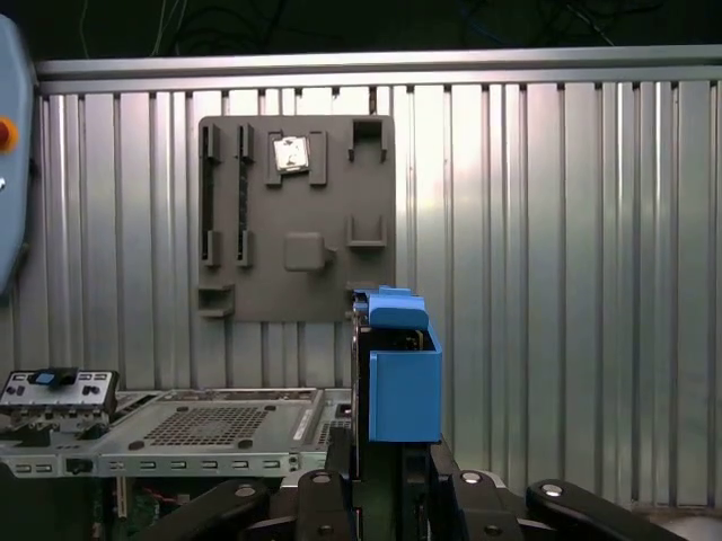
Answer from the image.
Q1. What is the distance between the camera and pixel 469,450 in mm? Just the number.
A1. 477

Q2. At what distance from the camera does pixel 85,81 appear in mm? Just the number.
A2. 482

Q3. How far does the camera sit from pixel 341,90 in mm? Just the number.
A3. 475

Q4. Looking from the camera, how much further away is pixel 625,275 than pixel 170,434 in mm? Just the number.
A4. 123

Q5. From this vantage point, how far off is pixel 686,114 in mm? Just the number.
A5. 466

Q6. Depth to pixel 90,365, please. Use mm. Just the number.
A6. 489

